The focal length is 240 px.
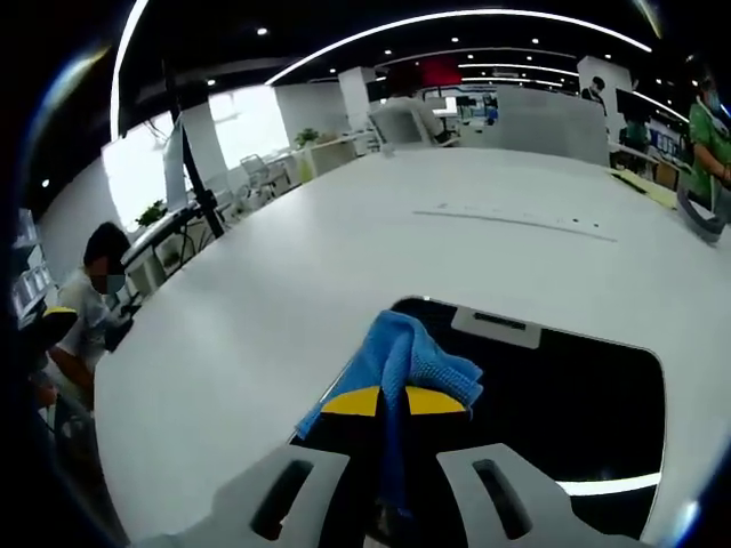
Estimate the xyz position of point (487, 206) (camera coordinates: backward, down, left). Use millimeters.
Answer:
(-314, -107, -155)

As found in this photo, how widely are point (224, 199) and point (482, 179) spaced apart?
175.38 inches

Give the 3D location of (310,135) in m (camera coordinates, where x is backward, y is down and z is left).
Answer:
(-3.361, -2.405, 1.163)

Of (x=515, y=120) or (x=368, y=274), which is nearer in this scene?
(x=368, y=274)

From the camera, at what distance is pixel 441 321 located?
0.543ft

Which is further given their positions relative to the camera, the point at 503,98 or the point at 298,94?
the point at 298,94

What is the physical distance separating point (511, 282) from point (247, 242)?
1.398ft

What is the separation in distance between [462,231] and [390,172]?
37.8cm

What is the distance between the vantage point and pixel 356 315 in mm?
195

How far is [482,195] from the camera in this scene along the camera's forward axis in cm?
34.7

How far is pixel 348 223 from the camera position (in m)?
0.351

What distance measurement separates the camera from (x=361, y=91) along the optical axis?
4.465 m

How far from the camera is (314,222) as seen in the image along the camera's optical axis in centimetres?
39.0

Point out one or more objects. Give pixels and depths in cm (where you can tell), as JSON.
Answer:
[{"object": "blue cleaning cloth", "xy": [406, 360], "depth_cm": 12.1}, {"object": "seated person", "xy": [97, 303]}]

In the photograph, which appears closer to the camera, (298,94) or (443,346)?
(443,346)

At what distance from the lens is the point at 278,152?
13.858 feet

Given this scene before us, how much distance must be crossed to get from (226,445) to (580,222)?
44.9 centimetres

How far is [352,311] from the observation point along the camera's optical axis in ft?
0.658
